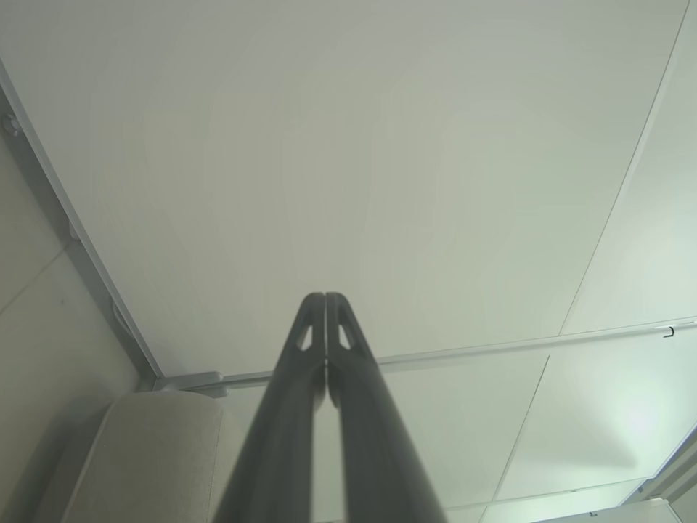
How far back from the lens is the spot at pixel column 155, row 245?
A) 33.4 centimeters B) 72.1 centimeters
B) 72.1 centimeters
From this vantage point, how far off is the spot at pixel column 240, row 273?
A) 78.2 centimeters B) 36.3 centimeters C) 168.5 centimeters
A) 78.2 centimeters
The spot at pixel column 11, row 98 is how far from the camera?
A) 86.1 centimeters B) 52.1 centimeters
B) 52.1 centimeters
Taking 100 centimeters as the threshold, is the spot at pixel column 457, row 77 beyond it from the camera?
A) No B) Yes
A) No
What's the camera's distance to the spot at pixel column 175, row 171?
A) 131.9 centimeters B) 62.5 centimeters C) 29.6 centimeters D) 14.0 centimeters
B) 62.5 centimeters
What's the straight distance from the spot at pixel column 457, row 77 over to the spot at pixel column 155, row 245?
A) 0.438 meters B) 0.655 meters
B) 0.655 meters
